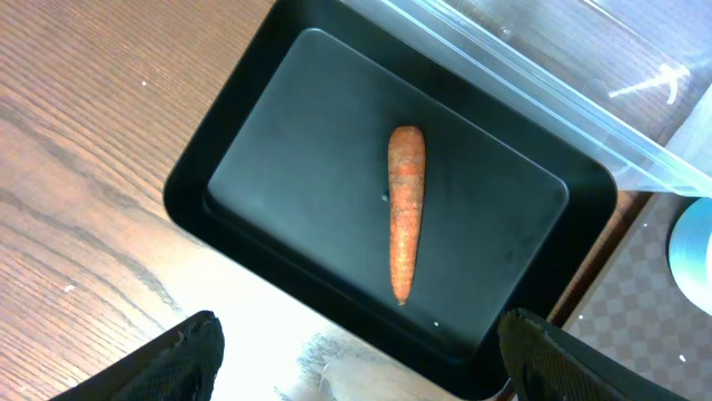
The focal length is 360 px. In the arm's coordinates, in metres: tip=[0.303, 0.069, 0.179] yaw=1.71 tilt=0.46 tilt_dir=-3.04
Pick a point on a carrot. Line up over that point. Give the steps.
Carrot: at (406, 145)
Where the gripper would land: (351, 245)
Gap right in the picture ≈ 0.037 m
Gap up in the picture ≈ 0.075 m
Picture right, in the arm's axes = (cos(yaw), sin(yaw)) = (cos(1.71), sin(1.71)) = (-0.139, 0.990)
Picture up, in the arm's axes = (-sin(yaw), cos(yaw)) = (-0.990, -0.139)
Move = gap right × picture right + gap up × picture up = 0.037 × (-0.139, 0.990) + 0.075 × (-0.990, -0.139) = (-0.079, 0.026) m
New position = tip + move = (0.303, 0.069) + (-0.079, 0.026) = (0.224, 0.095) m
Length of the move = √((-0.079)² + 0.026²) = 0.083 m
Lined up before the move (within 0.02 m)? 0.083 ≥ 0.02, so no
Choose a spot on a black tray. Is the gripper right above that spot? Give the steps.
Black tray: at (278, 187)
Where the gripper would land: (351, 245)
Gap right in the picture ≈ -0.057 m
Gap up in the picture ≈ 0.044 m
Picture right, in the arm's axes = (cos(yaw), sin(yaw)) = (cos(1.71), sin(1.71)) = (-0.139, 0.990)
Picture up, in the arm's axes = (-sin(yaw), cos(yaw)) = (-0.990, -0.139)
Move = gap right × picture right + gap up × picture up = -0.057 × (-0.139, 0.990) + 0.044 × (-0.990, -0.139) = (-0.036, -0.063) m
New position = tip + move = (0.303, 0.069) + (-0.036, -0.063) = (0.267, 0.006) m
Length of the move = √((-0.036)² + (-0.063)²) = 0.073 m
Lined up (within 0.02 m)? 0.073 ≥ 0.02, so no
